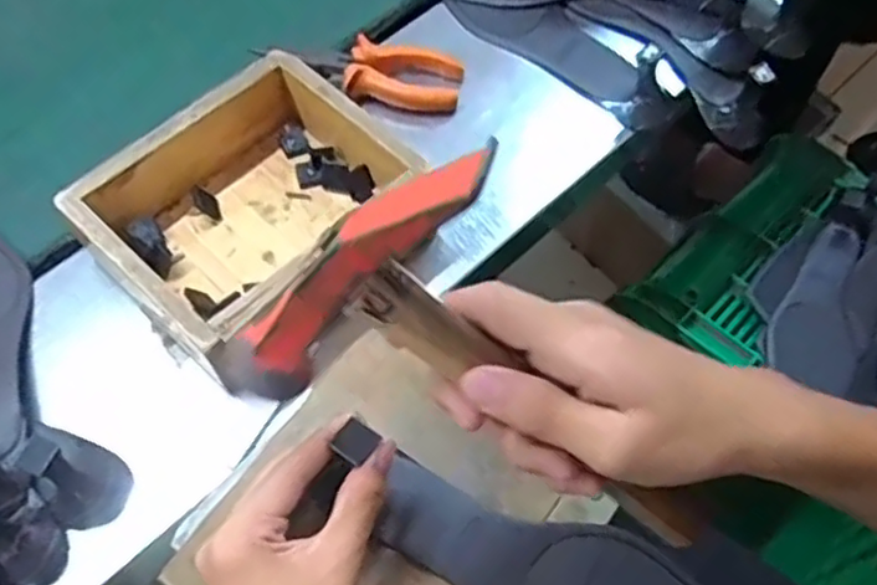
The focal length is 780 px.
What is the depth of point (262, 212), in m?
0.465
